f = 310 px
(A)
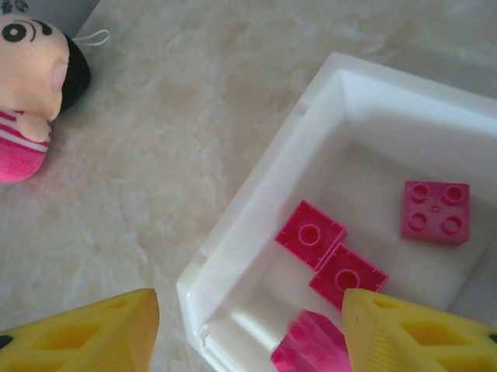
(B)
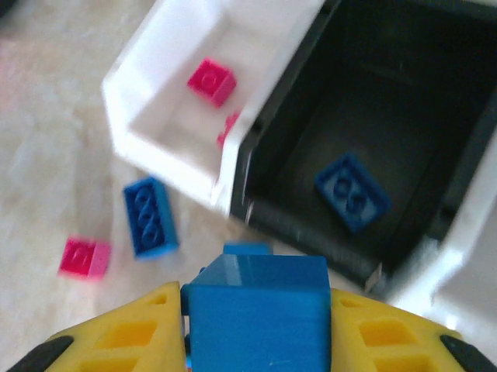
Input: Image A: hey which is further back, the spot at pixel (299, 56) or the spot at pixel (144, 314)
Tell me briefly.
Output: the spot at pixel (299, 56)
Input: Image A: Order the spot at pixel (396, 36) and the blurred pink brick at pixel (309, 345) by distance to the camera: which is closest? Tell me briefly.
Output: The nearer one is the blurred pink brick at pixel (309, 345).
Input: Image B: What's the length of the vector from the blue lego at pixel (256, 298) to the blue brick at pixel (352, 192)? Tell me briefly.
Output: approx 15.7cm
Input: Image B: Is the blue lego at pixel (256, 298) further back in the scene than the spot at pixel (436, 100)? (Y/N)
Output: N.
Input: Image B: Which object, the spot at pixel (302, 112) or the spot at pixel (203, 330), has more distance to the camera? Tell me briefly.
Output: The spot at pixel (302, 112) is further away.
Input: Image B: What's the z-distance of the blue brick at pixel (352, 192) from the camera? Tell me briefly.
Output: Close to 21.7cm.
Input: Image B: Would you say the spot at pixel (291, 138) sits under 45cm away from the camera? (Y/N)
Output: Y.
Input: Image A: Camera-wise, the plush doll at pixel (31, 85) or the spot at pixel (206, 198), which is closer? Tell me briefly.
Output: the spot at pixel (206, 198)
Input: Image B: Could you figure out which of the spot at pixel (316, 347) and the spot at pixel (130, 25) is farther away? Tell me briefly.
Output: The spot at pixel (130, 25) is further.
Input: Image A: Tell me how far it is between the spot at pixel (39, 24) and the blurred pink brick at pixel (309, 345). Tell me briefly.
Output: The distance is about 36.3cm.
